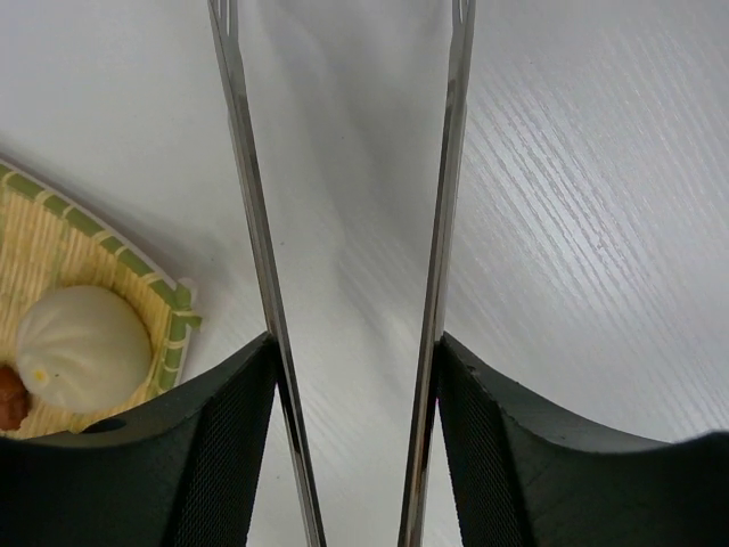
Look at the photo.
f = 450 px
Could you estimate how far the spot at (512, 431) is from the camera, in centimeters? about 8 centimeters
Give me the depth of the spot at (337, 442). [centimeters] about 22 centimeters
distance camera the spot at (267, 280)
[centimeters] about 21 centimeters
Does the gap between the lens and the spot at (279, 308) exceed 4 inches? yes
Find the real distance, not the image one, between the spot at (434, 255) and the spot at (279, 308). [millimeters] about 76 millimeters
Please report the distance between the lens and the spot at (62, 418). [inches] about 10 inches
